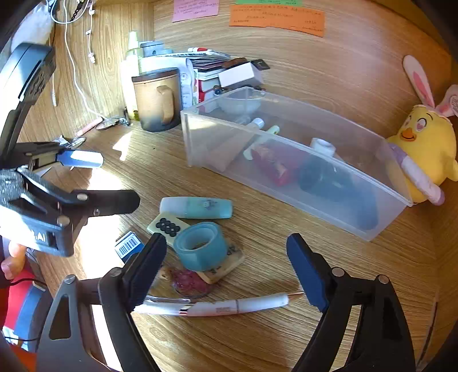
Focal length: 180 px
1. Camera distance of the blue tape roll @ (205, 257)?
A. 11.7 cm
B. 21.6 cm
A.
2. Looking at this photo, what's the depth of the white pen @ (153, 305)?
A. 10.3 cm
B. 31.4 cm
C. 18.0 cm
A.
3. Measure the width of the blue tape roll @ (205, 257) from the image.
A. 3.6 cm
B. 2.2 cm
A.
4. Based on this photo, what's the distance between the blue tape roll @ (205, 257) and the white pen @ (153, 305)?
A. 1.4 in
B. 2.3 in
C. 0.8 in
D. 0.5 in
B.
